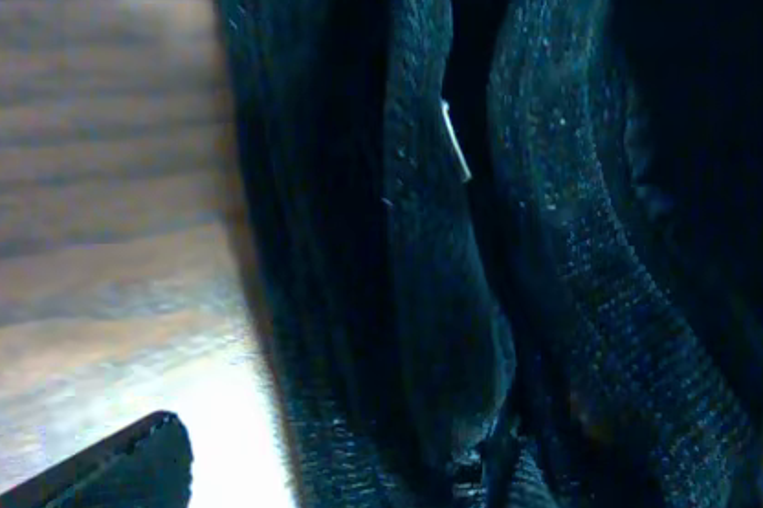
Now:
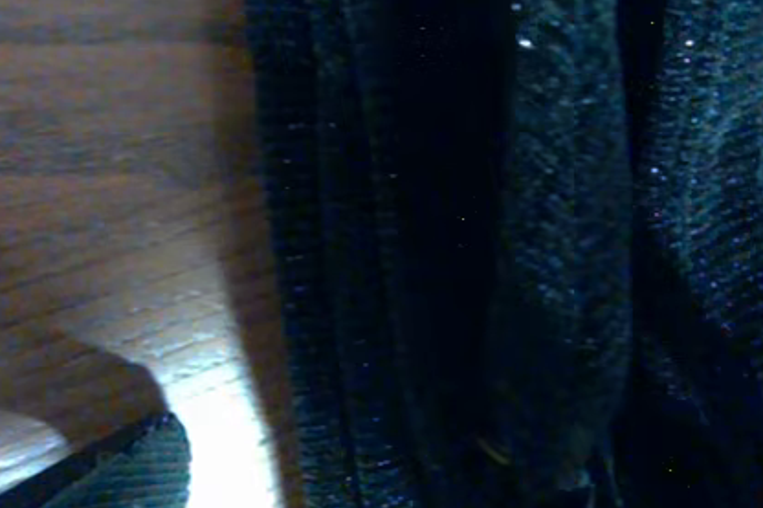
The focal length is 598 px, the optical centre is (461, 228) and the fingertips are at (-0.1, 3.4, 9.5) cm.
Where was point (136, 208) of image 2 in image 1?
[193, 331]
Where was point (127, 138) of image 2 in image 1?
[186, 288]
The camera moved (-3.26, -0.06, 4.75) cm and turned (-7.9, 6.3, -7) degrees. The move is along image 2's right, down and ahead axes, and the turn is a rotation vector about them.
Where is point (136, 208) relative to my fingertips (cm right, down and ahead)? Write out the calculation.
Match in image 1: (193, 331)
Lens distortion: small
With the camera's turn undone = (193, 331) rotated by (7.9, -6.3, 7) degrees = (107, 212)
Shift in x = 107 − 136 = -29 px
Pixels from centre = 107 − 461 = -354 px
Depth = (focal length × move right − pixels from centre × move ahead) ÷ shift = (598 × (-3.26) − (-354) × 4.75) ÷ (-29) = (-1949.48 − (-1681.5)) ÷ (-29) = -267.98 ÷ (-29) = 9.2 cm
Right of the camera = (x − centre x) × depth ÷ focal length = (136 − 461) × 9.2 ÷ 598 = -5.0 cm
Down from the camera = (y − centre y) × depth ÷ focal length = (208 − 228) × 9.2 ÷ 598 = -0.3 cm
Offset = (right, down, depth) − fingertips = (-5.0, -0.3, 9.2) − (-0.1, 3.4, 9.5) = (-4.9, -3.7, -0.3) cm
Between the fingers? no
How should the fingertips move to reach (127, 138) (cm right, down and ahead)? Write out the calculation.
Match in image 1: (186, 288)
Lens distortion: small
With the camera's turn undone = (186, 288) rotated by (7.9, -6.3, 7) degrees = (101, 166)
Shift in y = 166 − 138 = 28 px
Pixels from centre = 166 − 228 = -62 px
Depth = (focal length × move down − pixels from centre × move ahead) ÷ shift = (598 × (-0.06) − (-62) × 4.75) ÷ 28 = (-35.88 − (-294.5)) ÷ 28 = 258.62 ÷ 28 = 9.2 cm
Right of the camera = (x − centre x) × depth ÷ focal length = (127 − 461) × 9.2 ÷ 598 = -5.1 cm
Down from the camera = (y − centre y) × depth ÷ focal length = (138 − 228) × 9.2 ÷ 598 = -1.4 cm
Offset = (right, down, depth) − fingertips = (-5.1, -1.4, 9.2) − (-0.1, 3.4, 9.5) = (-5.0, -4.8, -0.3) cm
Between the fingers? no
